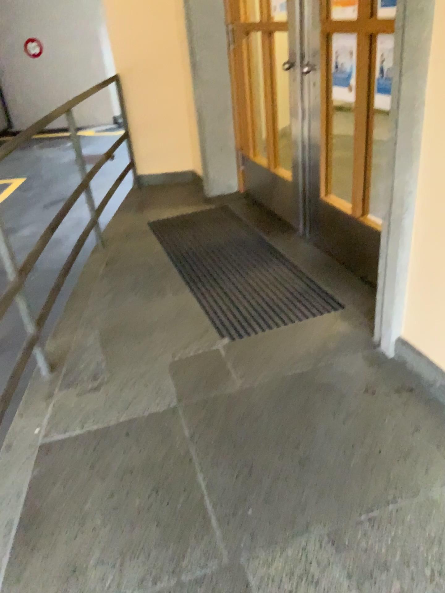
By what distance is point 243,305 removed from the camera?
253 cm

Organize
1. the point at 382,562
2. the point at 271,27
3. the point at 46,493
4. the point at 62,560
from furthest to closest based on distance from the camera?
the point at 271,27, the point at 46,493, the point at 62,560, the point at 382,562

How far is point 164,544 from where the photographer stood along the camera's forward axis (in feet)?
4.70

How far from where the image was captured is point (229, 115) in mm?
3781

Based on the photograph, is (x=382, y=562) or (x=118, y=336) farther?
(x=118, y=336)

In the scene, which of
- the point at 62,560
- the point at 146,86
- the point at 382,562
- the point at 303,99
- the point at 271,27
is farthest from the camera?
the point at 146,86

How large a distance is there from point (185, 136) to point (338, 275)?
89.5 inches

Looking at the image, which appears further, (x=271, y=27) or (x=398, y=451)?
(x=271, y=27)

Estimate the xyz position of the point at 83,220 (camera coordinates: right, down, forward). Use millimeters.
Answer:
(-840, -426, 3012)

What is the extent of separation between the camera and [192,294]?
8.80ft

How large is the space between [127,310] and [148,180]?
2.20 metres

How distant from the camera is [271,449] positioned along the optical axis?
1701 mm

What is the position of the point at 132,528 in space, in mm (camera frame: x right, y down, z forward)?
(-268, 715, 1486)

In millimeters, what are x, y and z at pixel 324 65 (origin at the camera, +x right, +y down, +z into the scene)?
(528, -1155, 2537)

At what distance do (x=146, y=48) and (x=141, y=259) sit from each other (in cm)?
199

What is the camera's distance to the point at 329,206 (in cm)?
283

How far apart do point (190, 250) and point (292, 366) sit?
1353mm

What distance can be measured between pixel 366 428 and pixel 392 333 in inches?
17.8

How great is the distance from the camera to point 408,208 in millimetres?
1738

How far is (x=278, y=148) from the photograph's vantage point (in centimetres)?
323

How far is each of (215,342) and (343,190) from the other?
6.95 feet

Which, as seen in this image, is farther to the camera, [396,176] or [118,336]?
[118,336]

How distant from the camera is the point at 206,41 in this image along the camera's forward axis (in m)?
3.59
